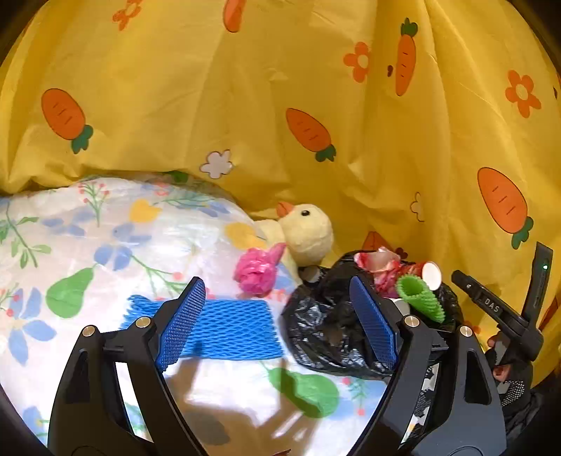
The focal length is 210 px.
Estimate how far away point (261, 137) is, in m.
0.45
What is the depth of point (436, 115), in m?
0.26
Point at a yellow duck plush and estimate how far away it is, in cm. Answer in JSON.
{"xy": [305, 231], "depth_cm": 44.1}
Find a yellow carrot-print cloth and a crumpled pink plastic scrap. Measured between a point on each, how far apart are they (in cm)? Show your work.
Yellow carrot-print cloth: pixel (280, 87), depth ~ 40.8 cm
Crumpled pink plastic scrap: pixel (257, 272), depth ~ 26.4 cm
Difference across the image ~ 36.4 cm
Depth difference = 40.8 - 26.4 = 14.4 cm
Distance = sqrt(difference across the image**2 + depth difference**2) = sqrt(36.4**2 + 14.4**2) = 39.1 cm
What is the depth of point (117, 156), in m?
0.30
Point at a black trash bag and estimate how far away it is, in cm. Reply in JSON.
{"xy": [325, 326], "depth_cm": 23.6}
